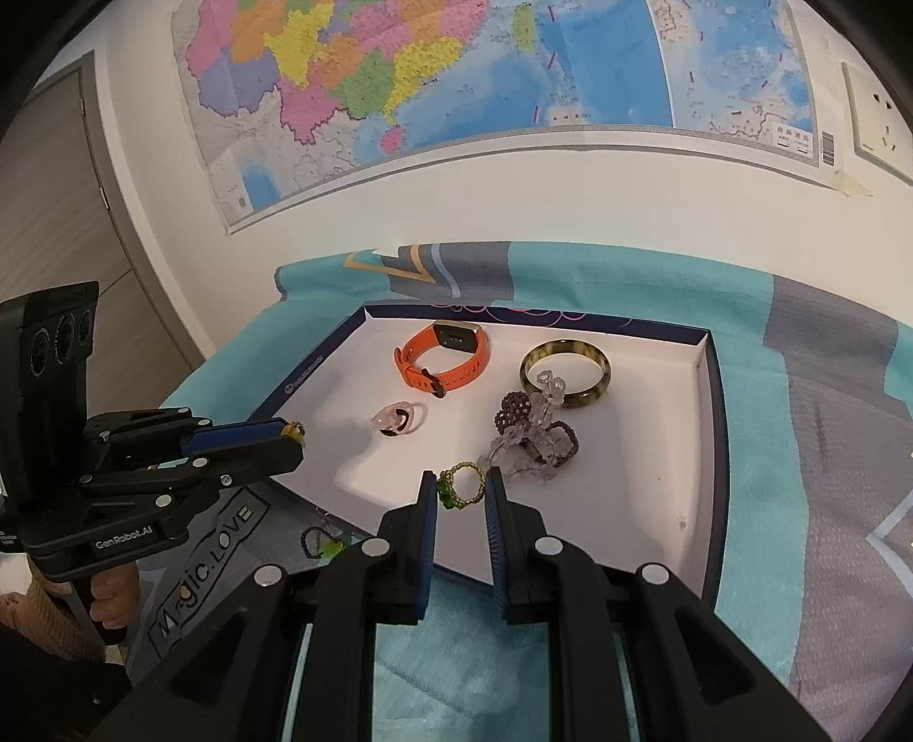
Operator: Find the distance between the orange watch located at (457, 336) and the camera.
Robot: About 27 cm from the camera.
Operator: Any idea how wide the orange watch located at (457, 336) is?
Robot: Around 7 cm, I'd say.
